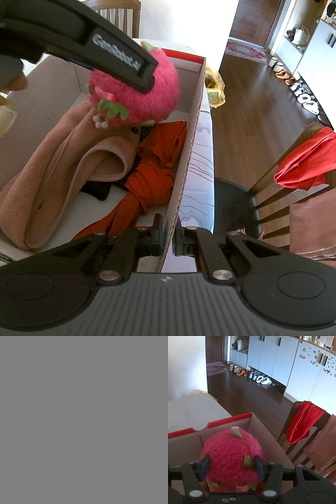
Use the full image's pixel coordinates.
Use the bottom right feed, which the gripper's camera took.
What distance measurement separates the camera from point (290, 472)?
89 millimetres

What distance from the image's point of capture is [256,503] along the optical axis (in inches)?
2.02

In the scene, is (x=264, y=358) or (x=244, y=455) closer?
(x=244, y=455)

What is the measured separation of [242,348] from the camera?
2.23 metres

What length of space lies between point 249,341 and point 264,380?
0.77 meters

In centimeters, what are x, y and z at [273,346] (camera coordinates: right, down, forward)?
(34.7, -108.8, 162.2)

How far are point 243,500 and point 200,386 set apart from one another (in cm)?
120.3

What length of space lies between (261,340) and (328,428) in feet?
6.11

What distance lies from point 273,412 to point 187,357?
1.20 metres

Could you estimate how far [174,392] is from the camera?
93.3 centimetres

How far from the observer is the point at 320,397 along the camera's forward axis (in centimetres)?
140.0

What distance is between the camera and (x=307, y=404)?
0.43 meters

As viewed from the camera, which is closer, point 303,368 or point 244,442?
point 244,442

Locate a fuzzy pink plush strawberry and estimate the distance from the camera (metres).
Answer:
(231,456), 0.117 metres

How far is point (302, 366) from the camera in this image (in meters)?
1.42

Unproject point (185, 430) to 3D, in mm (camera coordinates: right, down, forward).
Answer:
(-100, 16, 170)

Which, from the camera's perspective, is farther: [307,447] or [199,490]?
[307,447]

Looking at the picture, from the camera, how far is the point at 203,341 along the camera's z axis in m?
0.83
